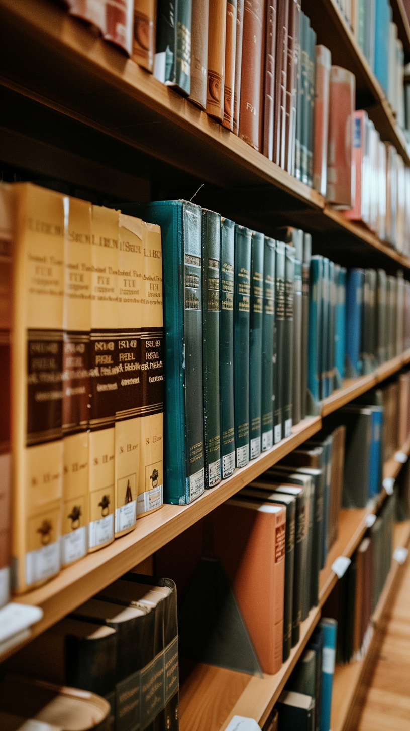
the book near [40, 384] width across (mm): 33
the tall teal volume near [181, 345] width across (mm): 32
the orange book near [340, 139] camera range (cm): 112
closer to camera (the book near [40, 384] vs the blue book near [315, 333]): book
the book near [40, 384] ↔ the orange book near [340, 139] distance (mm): 757
